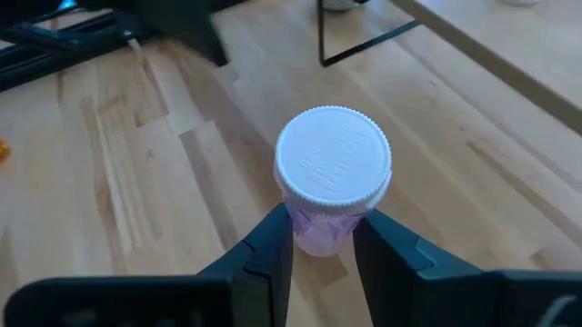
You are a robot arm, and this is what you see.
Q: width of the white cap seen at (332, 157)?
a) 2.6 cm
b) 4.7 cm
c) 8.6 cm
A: a)
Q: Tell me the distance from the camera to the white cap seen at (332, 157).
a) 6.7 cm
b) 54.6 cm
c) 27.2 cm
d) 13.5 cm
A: a)
